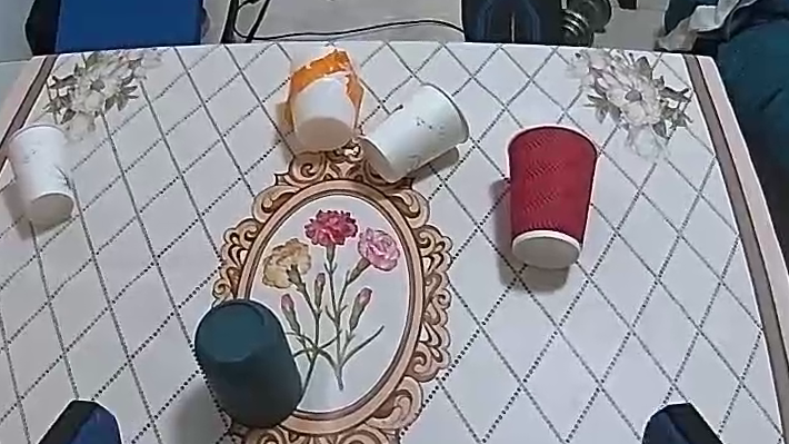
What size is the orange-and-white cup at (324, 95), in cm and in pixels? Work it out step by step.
Physical span ~ 10.9 cm
Endpoints: (324, 46), (324, 150)
Span in pixels = 150 - 46 = 104 px
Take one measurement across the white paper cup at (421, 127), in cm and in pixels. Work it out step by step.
Physical span ~ 10.2 cm
Endpoints: (367, 164), (455, 104)
Span in pixels = sqrt((455 - 367)**2 + (164 - 104)**2) = 107 px
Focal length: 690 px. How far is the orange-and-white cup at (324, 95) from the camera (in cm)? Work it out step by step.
Distance = focal length * physical span / span in pixels = 690 * 10.9 / 104 = 72.3 cm
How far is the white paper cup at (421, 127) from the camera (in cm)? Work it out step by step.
Distance = focal length * physical span / span in pixels = 690 * 10.2 / 107 = 65.8 cm
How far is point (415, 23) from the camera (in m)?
1.31
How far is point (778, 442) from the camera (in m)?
0.50
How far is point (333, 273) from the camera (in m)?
0.62
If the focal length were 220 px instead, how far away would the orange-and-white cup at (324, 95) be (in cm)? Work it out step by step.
Distance = focal length * physical span / span in pixels = 220 * 10.9 / 104 = 23.1 cm
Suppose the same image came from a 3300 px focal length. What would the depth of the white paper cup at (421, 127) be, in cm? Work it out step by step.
Distance = focal length * physical span / span in pixels = 3300 * 10.2 / 107 = 314.6 cm
